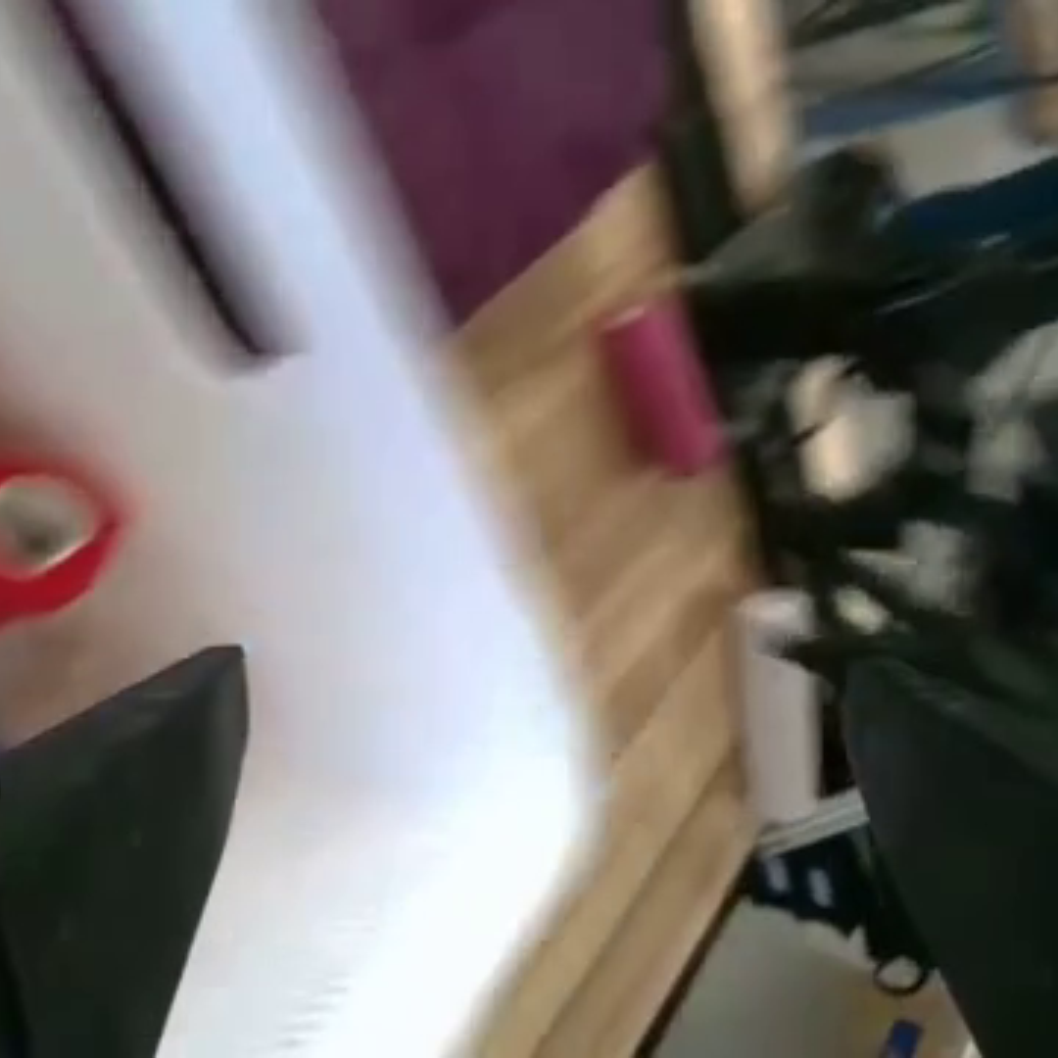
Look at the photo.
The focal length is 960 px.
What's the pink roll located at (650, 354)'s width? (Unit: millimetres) 51 mm.
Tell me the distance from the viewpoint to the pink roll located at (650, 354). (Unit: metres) 0.541 m.
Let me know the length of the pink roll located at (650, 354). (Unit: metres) 0.106 m.
